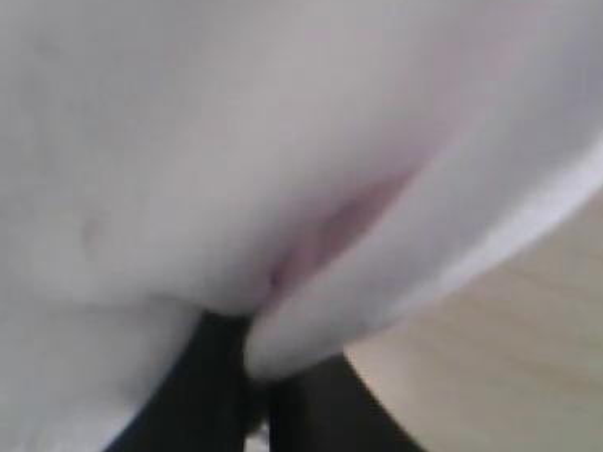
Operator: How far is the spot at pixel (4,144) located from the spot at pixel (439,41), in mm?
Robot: 58 millimetres
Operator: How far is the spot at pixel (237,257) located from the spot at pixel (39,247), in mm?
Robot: 30 millimetres
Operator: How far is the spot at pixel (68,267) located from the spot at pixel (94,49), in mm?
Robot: 39 millimetres
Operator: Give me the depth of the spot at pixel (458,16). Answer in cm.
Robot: 8.5 centimetres
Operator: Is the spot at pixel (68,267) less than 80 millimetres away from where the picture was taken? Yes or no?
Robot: No
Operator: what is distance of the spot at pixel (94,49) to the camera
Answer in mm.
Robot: 92 millimetres
